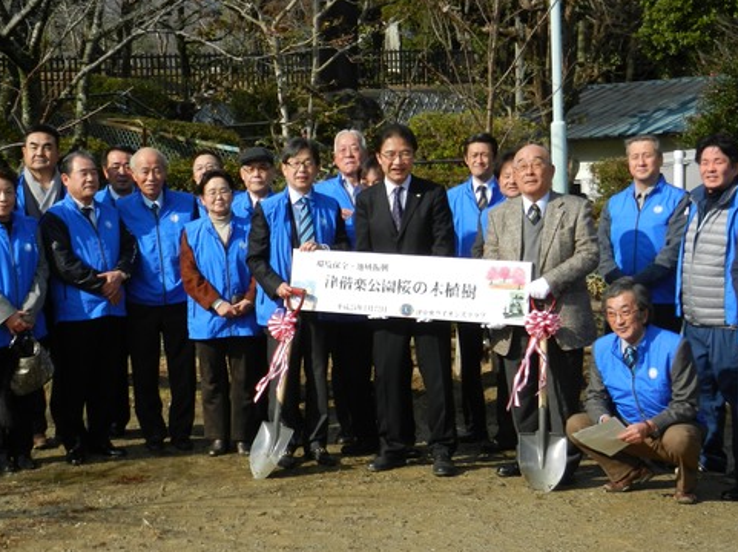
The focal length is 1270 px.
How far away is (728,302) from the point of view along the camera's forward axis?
6811 mm

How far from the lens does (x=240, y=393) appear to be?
25.6 ft

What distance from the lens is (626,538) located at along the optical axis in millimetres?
5960

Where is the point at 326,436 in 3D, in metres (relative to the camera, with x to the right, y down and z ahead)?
(-0.26, 0.98, 7.71)

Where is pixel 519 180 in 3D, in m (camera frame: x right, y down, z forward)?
(0.84, -0.54, 7.11)

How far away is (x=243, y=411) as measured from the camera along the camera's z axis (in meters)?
7.82

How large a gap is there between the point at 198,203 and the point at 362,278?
160 centimetres

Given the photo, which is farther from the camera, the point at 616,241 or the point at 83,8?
the point at 83,8

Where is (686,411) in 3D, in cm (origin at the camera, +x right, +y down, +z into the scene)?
(163, 70, 650)

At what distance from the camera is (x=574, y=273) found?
6.92 meters

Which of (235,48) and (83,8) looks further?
(235,48)

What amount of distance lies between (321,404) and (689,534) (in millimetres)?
2534

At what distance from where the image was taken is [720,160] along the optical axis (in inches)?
288

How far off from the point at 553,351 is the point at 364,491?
1.31 m

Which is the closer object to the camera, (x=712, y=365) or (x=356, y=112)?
(x=712, y=365)

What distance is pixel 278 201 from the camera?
7.61 meters

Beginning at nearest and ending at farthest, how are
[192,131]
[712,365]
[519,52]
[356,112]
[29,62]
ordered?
[712,365], [29,62], [519,52], [192,131], [356,112]

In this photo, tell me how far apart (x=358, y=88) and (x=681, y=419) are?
22.8 meters

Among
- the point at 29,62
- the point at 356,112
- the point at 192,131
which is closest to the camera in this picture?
the point at 29,62

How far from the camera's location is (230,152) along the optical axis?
58.9 ft

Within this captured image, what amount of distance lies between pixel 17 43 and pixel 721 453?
9.40m

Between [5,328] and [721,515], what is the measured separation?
4107 mm

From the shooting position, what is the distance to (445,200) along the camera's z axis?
7430 millimetres
